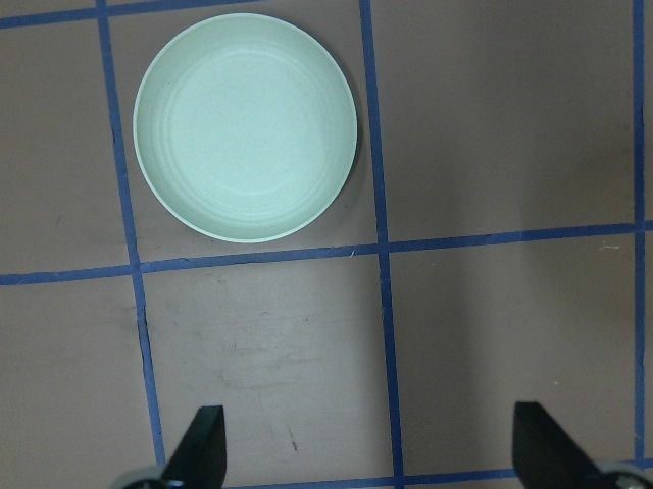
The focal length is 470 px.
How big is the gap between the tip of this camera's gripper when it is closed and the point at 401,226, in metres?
0.306

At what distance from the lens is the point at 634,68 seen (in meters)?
0.430

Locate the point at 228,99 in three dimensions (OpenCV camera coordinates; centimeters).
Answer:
(-9.6, -13.4, 43.8)

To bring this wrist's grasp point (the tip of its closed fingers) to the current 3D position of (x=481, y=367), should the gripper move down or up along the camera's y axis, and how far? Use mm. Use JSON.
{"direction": "down", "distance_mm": 64}

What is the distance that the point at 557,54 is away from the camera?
430mm

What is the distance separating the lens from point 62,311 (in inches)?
18.51

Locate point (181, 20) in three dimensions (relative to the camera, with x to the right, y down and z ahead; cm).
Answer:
(-13.8, -20.6, 43.4)

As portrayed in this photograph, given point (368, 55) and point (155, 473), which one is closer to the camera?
point (368, 55)

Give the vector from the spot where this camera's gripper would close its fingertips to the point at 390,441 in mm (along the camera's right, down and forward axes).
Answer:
(48, 142, 317)

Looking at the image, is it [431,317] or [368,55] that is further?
[431,317]

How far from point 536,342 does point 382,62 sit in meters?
0.307

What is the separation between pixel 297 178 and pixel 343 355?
0.179 metres

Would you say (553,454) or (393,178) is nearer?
(553,454)

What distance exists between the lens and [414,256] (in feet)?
1.493

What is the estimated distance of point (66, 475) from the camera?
0.492m

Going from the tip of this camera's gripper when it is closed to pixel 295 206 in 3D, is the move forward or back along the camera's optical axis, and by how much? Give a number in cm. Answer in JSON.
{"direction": "forward", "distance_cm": 28.3}

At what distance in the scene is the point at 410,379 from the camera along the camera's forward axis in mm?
470

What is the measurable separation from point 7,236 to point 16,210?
28 mm

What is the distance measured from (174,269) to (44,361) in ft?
0.550

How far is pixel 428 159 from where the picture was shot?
0.444 meters

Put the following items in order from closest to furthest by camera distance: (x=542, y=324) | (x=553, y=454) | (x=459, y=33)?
(x=553, y=454) < (x=459, y=33) < (x=542, y=324)

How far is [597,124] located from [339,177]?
0.245 metres

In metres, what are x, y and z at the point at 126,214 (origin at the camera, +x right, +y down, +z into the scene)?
(-0.198, -0.028, 0.457)

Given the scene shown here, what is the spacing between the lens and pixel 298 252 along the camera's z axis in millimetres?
457

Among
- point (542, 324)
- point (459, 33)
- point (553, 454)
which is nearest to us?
point (553, 454)

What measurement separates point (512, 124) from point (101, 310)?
1.430 ft

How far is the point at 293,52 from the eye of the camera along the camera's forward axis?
426 mm
